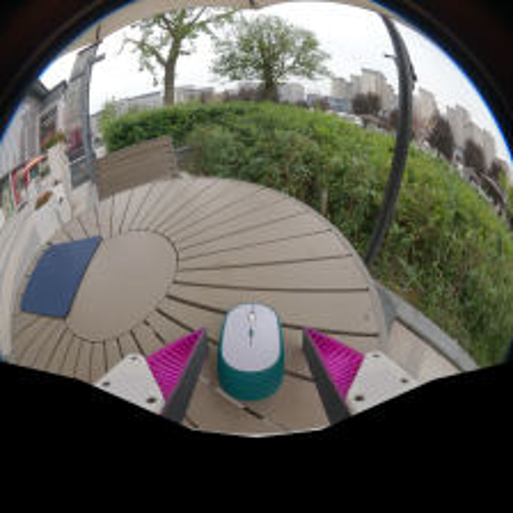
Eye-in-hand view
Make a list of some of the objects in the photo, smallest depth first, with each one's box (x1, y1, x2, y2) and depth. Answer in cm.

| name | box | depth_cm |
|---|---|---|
| teal and white computer mouse | [218, 302, 284, 401] | 16.1 |
| brown slatted chair | [94, 135, 179, 199] | 83.7 |

